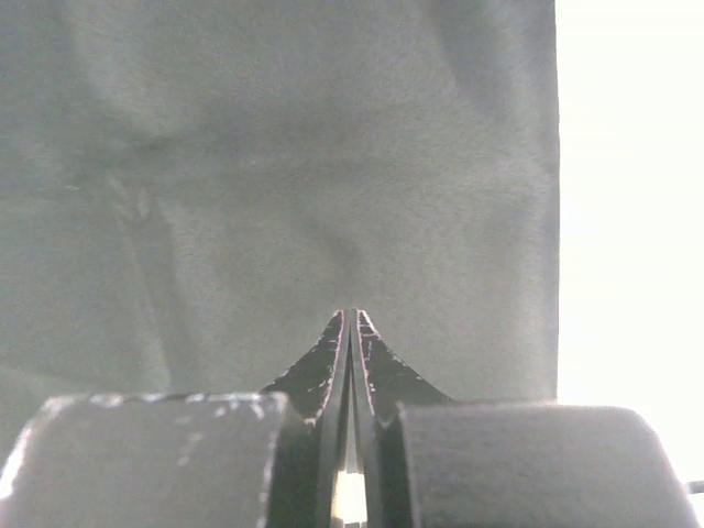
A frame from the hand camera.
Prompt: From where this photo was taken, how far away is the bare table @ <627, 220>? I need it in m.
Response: About 0.236m.

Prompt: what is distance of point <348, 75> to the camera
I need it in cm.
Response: About 20.8cm.

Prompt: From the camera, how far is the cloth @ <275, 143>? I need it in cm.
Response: About 22.0cm.

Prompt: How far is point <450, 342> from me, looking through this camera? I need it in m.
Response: About 0.262m.

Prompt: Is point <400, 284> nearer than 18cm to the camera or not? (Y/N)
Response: N.

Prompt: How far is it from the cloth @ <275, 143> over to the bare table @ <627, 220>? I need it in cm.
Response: About 19.6cm.

